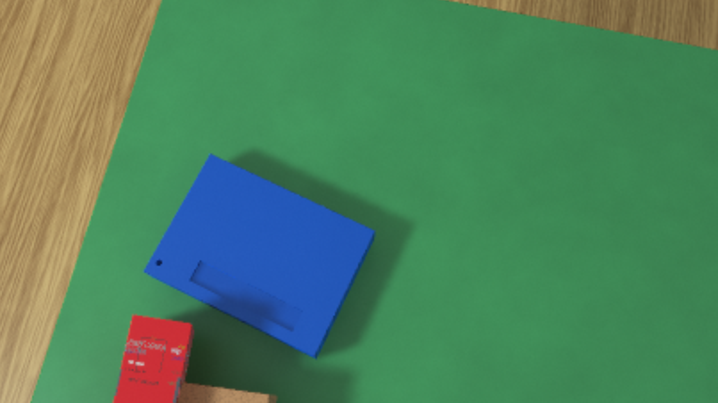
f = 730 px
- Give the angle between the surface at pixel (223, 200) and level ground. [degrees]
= 0
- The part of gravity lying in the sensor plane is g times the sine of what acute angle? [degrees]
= 15
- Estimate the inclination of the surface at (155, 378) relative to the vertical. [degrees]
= 79
